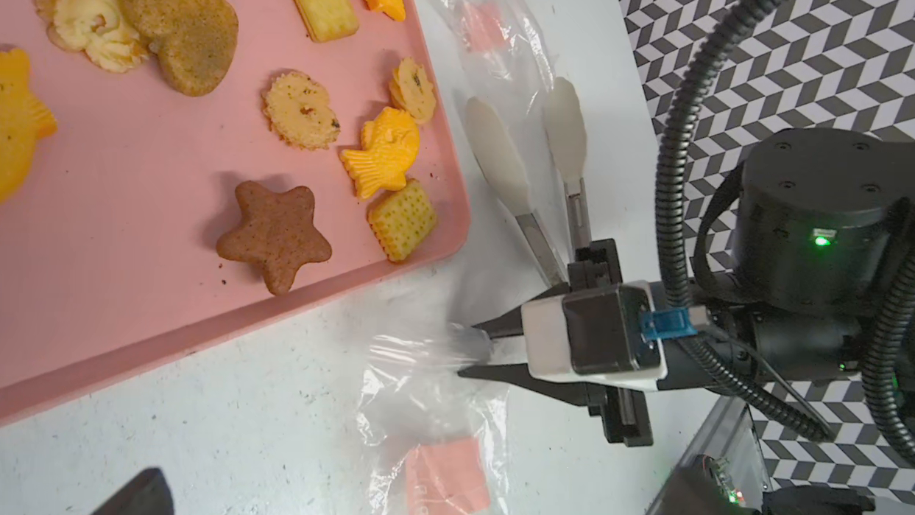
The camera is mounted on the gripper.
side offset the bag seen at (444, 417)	Right 3.1 cm
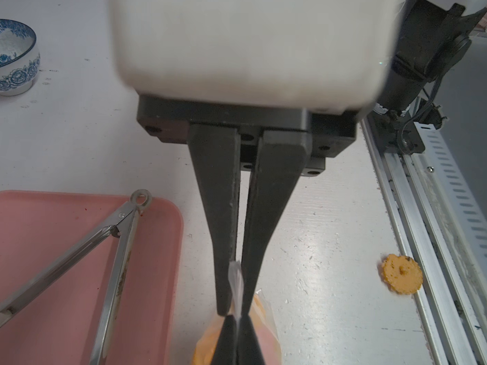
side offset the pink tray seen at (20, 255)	Left 20.5 cm
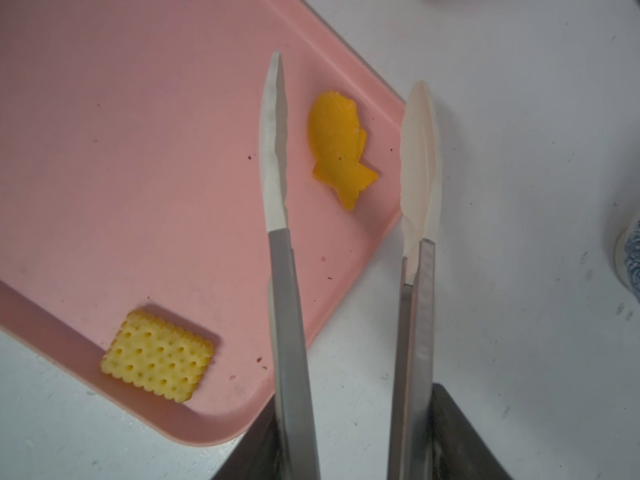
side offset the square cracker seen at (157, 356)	Left 10.0 cm
